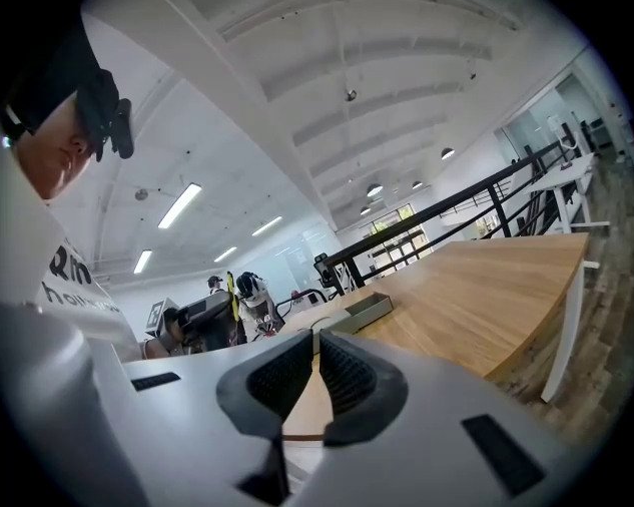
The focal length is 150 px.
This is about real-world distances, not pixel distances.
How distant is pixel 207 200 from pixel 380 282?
442.4 centimetres

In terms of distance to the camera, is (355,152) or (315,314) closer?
(315,314)

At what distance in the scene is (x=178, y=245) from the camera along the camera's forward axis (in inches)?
165.32

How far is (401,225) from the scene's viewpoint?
37.67 inches

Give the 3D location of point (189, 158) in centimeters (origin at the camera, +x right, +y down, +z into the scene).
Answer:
(-232.3, -174.0, 201.9)

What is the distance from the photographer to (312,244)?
596.8 cm

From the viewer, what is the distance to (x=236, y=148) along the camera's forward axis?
96.81 inches

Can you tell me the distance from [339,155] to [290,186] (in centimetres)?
185.2

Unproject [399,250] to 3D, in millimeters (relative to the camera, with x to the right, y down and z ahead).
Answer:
(4793, -155, 8189)

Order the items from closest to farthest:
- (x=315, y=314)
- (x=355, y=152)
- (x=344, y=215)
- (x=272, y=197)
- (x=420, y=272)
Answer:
(x=420, y=272), (x=315, y=314), (x=355, y=152), (x=272, y=197), (x=344, y=215)

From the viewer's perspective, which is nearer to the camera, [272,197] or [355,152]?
[355,152]

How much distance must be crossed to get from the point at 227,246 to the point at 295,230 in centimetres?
302.9

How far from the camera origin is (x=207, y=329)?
0.201m

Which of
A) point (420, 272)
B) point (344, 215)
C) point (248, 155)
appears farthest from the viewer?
point (344, 215)

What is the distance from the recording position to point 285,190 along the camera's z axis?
493.6cm

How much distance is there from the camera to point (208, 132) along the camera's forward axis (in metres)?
1.802

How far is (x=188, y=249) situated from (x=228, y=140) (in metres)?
4.577

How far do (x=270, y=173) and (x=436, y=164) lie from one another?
7.177m

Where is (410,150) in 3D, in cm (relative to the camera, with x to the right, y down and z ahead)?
(384.4, -427.3, 499.0)

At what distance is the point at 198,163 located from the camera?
225.1cm

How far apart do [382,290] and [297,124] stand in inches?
138.95

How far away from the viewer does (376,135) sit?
3.748 metres

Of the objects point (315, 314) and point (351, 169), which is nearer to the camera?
point (315, 314)
